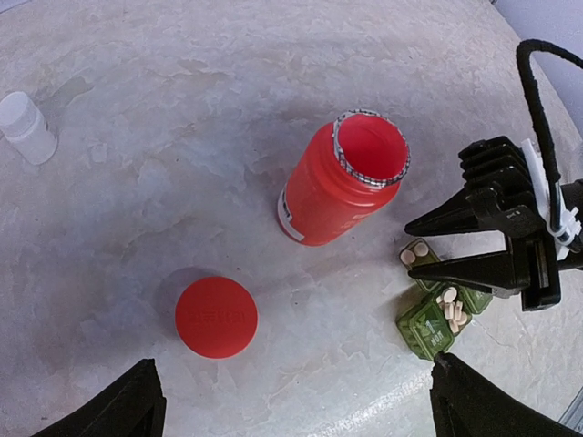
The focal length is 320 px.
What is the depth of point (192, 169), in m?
0.229
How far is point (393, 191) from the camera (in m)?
0.155
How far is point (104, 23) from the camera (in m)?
0.251
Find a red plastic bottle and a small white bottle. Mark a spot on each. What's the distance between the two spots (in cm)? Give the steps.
Red plastic bottle: pixel (349, 172), depth ≈ 13.9 cm
Small white bottle: pixel (23, 123), depth ≈ 15.6 cm
Gap in the image plane ≈ 21.0 cm
Depth gap = 15.6 − 13.9 = 1.7 cm
Straight-line distance = √(gap in the image plane² + depth gap²) = √(21.0² + 1.7²) = 21.1 cm
